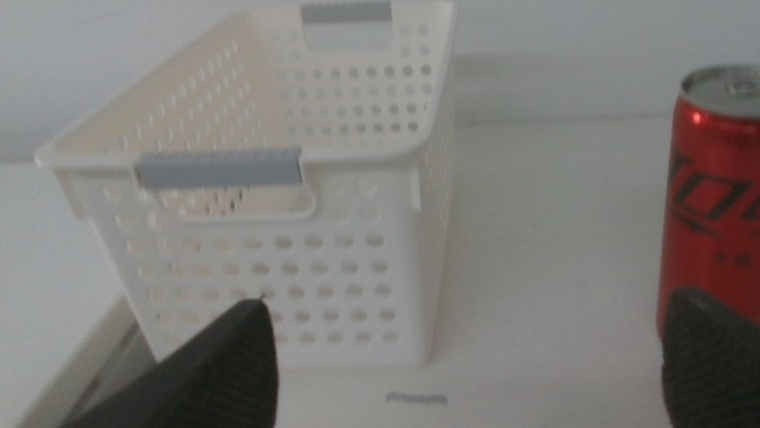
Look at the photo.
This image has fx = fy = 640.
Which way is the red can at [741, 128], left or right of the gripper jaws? Right, judging by the image.
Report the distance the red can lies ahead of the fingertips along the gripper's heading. Looks like 14.4 cm.
